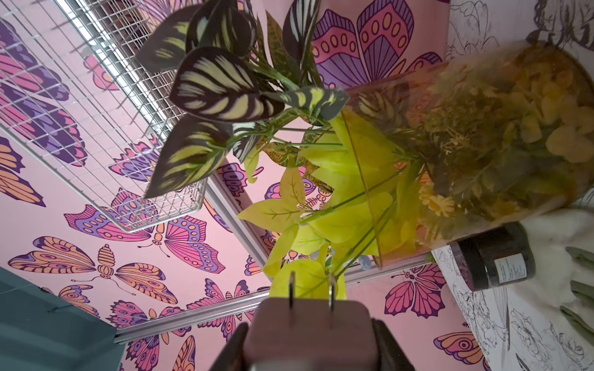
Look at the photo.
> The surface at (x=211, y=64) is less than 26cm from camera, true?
Yep.
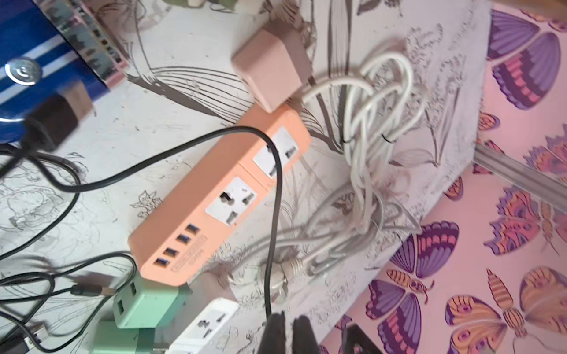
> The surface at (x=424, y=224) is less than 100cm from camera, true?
Yep.
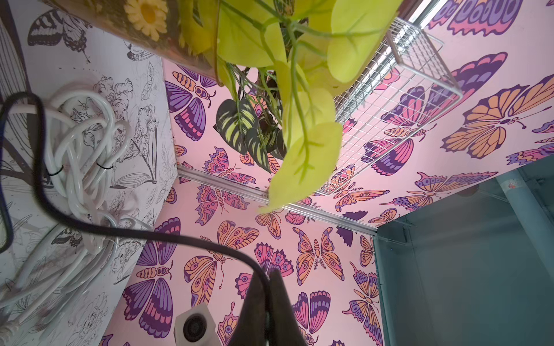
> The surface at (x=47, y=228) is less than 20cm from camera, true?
Nope.
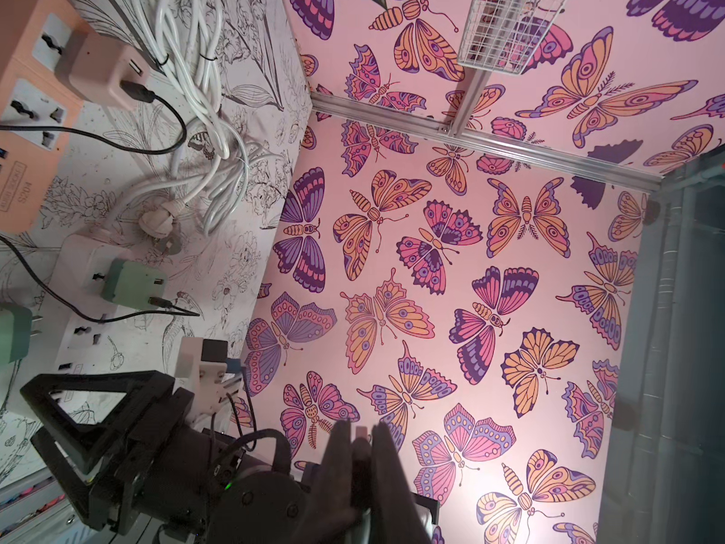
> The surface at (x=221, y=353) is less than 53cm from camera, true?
Yep.
